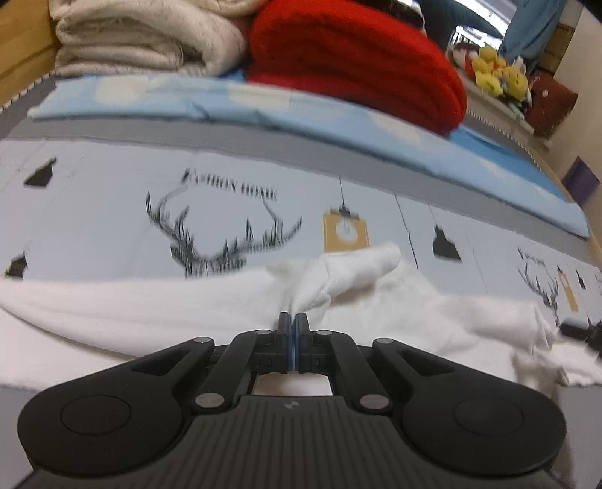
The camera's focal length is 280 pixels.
Tell me how far into the scene point x=237, y=241 sits, measured from the camera.
A. 29.2 centimetres B. 14.6 centimetres
Answer:
A. 29.2 centimetres
Tell me how far into the scene point x=287, y=210 sits, measured from the camera.
A. 159.3 centimetres B. 346.3 centimetres C. 33.7 centimetres D. 73.3 centimetres
Answer:
C. 33.7 centimetres
Tell me how far into the scene point x=453, y=467 sits, measured from the camera.
A. 1.6 centimetres B. 7.5 centimetres C. 3.5 centimetres D. 0.7 centimetres
Answer:
C. 3.5 centimetres
